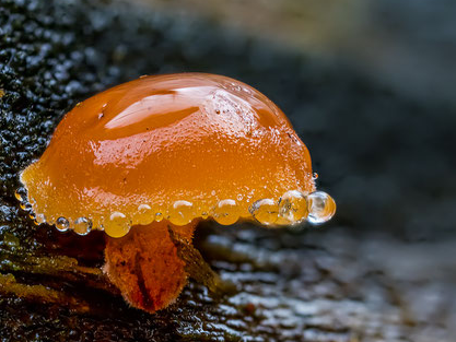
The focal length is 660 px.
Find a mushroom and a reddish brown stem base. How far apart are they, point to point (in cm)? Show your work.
Mushroom: pixel (170, 174), depth ≈ 3.1 cm
Reddish brown stem base: pixel (148, 264), depth ≈ 3.6 cm
Offset across the image ≈ 0.5 cm
Depth offset = 3.6 − 3.1 = 0.5 cm
Distance = √(offset across the image² + depth offset²) = √(0.5² + 0.5²) = 0.7 cm
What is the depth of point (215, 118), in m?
0.032
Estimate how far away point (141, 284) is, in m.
0.035
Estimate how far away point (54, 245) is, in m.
0.036
